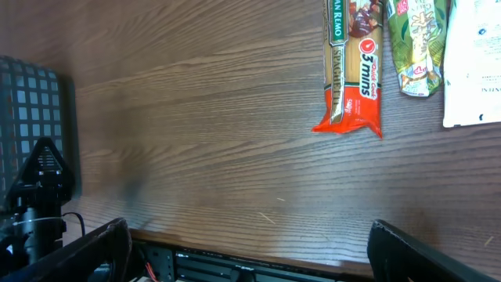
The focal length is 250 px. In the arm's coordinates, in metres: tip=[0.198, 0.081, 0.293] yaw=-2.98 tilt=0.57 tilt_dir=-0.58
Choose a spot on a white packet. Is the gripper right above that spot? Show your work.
White packet: pixel (472, 59)
Where the gripper would land: (339, 154)
Offset right in the picture: about 0.138 m
Offset up in the picture: about 0.114 m
Picture right, in the arm's axes = (cos(yaw), sin(yaw)) = (cos(-2.98), sin(-2.98)) = (-0.987, -0.161)
Picture up, in the arm's axes = (-sin(yaw), cos(yaw)) = (0.161, -0.987)
Move = offset right * picture right + offset up * picture up = 0.138 * (-0.987, -0.161) + 0.114 * (0.161, -0.987) = (-0.118, -0.135) m
Goal = tip + move = (0.198, 0.081) + (-0.118, -0.135) = (0.080, -0.054) m
Distance to move = sqrt((-0.118)^2 + (-0.135)^2) = 0.179 m
Lined up (within 0.02 m)? 0.179 >= 0.02, so no
